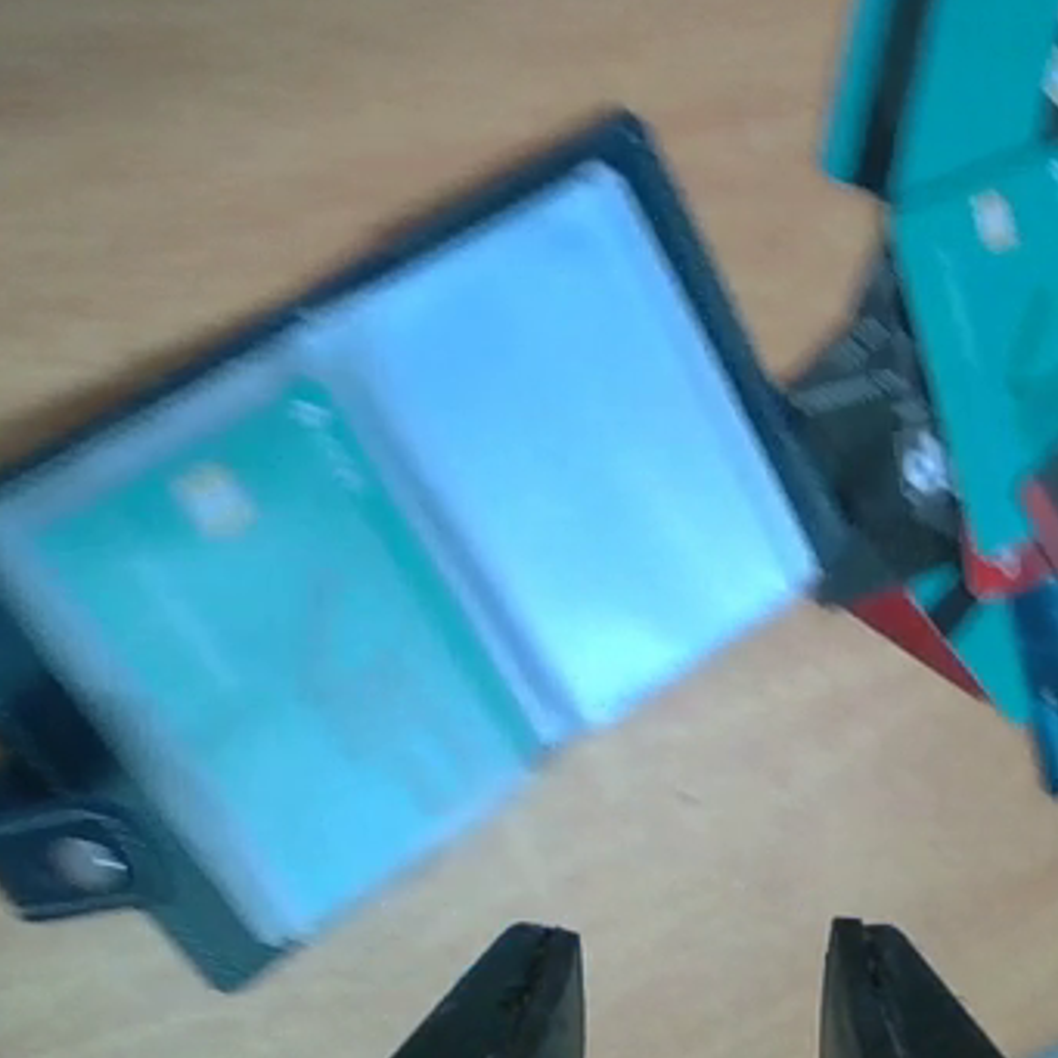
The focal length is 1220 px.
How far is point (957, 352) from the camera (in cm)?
27.8
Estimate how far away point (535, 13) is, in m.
0.23
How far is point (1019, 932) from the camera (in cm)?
32.5
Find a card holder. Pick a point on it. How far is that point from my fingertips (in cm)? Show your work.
Where the fingertips would meet: pixel (702, 989), depth: about 9.5 cm
Card holder: pixel (141, 575), depth: about 20.1 cm
Ahead = object depth - fingertip depth = 20.1 - 9.5 = 10.6 cm
Right of the fingertips: about -9.2 cm
Down from the fingertips: about -3.1 cm
Total distance = sqrt(ahead^2 + right^2 + down^2) = sqrt(10.6^2 + (-9.2)^2 + (-3.1)^2) = 14.4 cm
